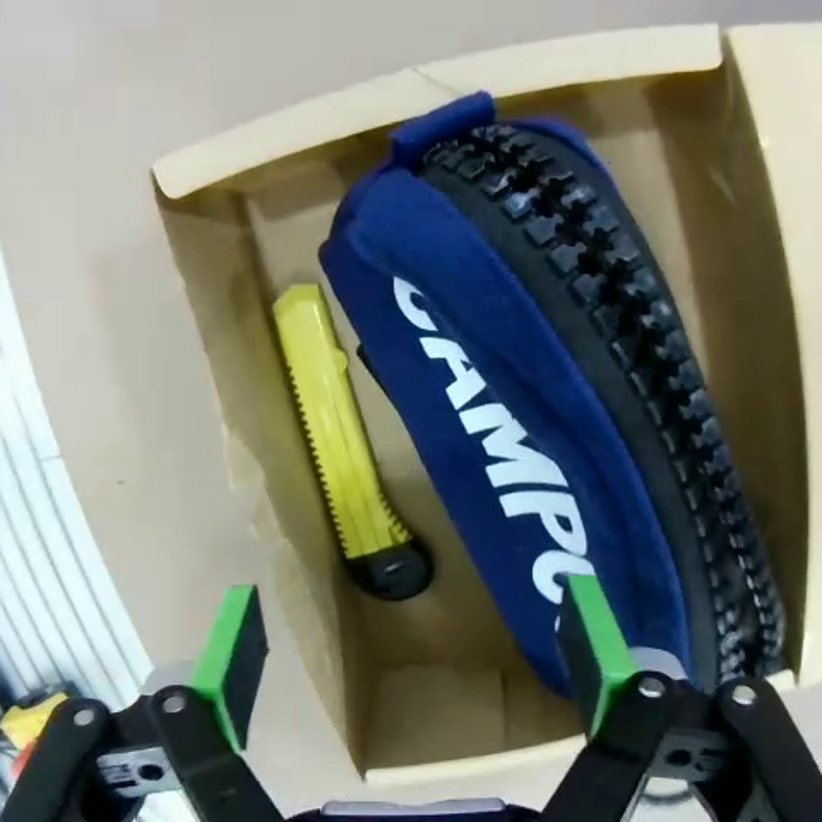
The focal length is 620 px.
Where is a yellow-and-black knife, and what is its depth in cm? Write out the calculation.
Position in the image: (341, 451)
Opposite edges: (279, 298), (405, 598)
Size in the image = sqrt((405 - 279)^2 + (598 - 298)^2) = 325 px
Actual size ≈ 14.6 cm
Distance = focal length * actual size / size in the image = 620 * 14.6 / 325 = 27.9 cm
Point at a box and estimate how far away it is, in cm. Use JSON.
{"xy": [233, 291], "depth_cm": 21.8}
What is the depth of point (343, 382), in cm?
26.4
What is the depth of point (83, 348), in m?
0.274
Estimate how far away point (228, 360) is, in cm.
19.8
